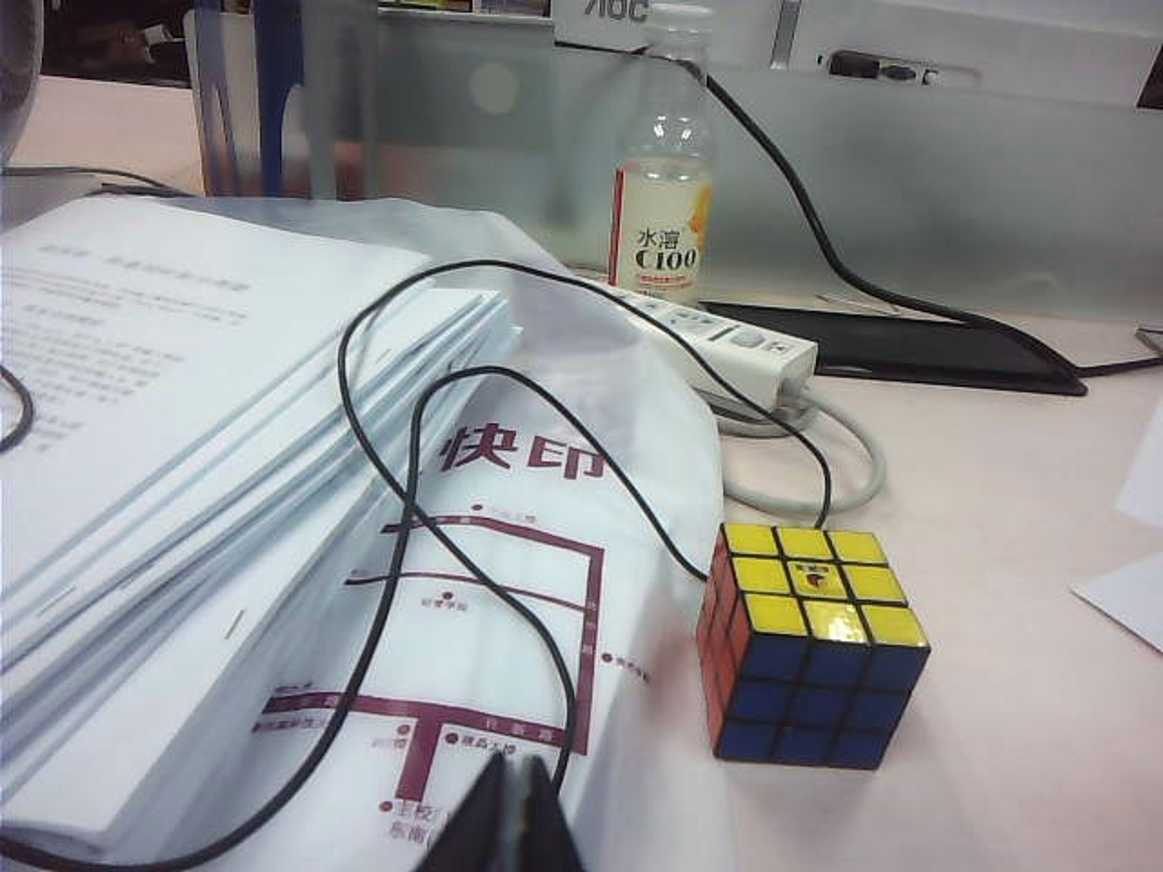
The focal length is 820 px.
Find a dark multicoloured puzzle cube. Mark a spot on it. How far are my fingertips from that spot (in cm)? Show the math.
Where the fingertips would meet: at (516, 768), depth ≈ 9.5 cm
Dark multicoloured puzzle cube: at (811, 640), depth ≈ 24.9 cm
Forward = object depth − fingertip depth = 24.9 − 9.5 = 15.4 cm
Right of the fingertips ≈ 7.4 cm
Down from the fingertips ≈ 2.3 cm
Straight-line distance = √(forward² + right² + down²) = √(15.4² + 7.4² + 2.3²) = 17.2 cm
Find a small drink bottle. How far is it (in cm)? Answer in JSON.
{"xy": [662, 200], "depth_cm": 52.8}
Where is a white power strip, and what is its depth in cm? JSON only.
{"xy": [716, 344], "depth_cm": 46.8}
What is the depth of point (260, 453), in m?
0.265
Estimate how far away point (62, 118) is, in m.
0.909
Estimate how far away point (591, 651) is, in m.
0.280
